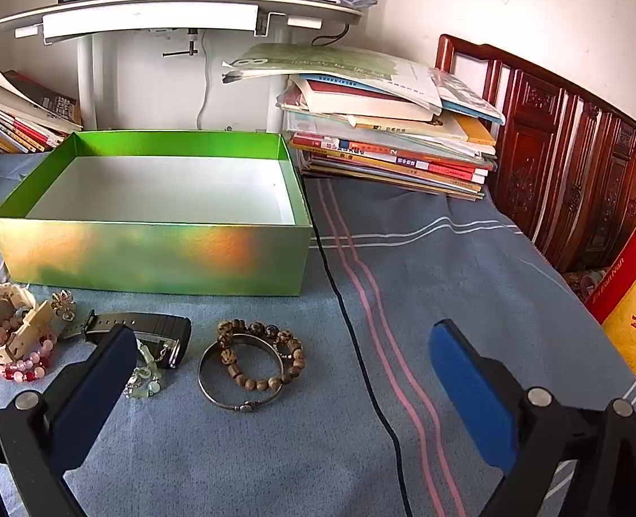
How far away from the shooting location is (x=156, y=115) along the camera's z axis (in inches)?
22.87

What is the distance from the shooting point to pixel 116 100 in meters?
0.541

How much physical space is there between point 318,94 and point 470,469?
39.9 cm

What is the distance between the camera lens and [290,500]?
16.7 cm

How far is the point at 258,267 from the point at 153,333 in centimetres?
9.9

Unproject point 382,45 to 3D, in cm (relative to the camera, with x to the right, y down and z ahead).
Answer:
(13.5, -41.1, 58.3)

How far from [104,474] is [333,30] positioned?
63.6cm

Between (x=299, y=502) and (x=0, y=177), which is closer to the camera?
(x=299, y=502)

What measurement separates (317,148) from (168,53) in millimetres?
352

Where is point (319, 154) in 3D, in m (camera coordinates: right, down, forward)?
(0.003, -0.139, 0.456)

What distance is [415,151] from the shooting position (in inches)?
17.39

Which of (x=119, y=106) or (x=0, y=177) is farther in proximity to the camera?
(x=119, y=106)

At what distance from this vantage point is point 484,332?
0.981 feet

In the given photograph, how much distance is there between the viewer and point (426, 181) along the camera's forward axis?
48.7 centimetres

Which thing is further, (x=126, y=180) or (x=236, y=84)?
(x=236, y=84)

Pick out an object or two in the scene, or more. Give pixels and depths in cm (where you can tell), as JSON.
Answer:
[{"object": "thin silver bangle", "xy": [232, 395]}, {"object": "black watch", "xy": [142, 328], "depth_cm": 20.5}, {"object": "thin black cable", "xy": [362, 367]}, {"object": "small pale green pendant", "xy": [144, 382], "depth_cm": 20.7}, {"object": "green box", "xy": [154, 255], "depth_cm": 24.4}]

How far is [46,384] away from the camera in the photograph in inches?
7.08

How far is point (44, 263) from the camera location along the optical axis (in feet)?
0.746
